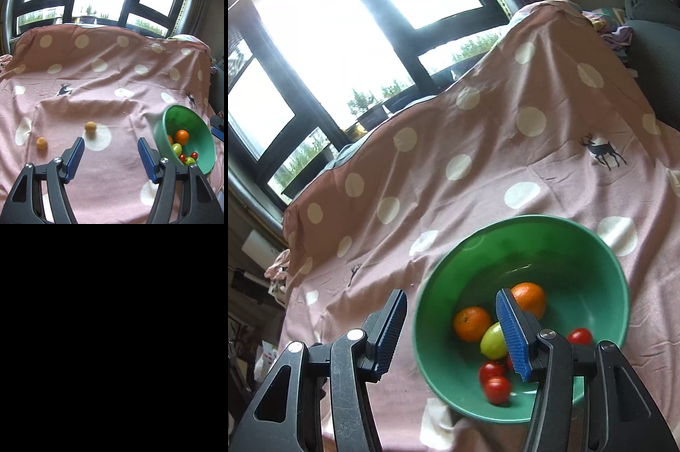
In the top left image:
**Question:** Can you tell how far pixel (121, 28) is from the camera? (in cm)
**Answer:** Estimated at 42.7 cm.

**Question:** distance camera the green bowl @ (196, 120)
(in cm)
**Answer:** The green bowl @ (196, 120) sits about 25.7 cm away.

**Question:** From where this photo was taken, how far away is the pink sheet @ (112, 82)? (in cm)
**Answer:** Looks like 38.1 cm.

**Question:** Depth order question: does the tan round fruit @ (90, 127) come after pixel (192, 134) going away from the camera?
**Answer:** No

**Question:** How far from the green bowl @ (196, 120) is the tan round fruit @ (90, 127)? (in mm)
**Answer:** Looks like 319 mm.

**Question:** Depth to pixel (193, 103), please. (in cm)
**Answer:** That's 44.1 cm.

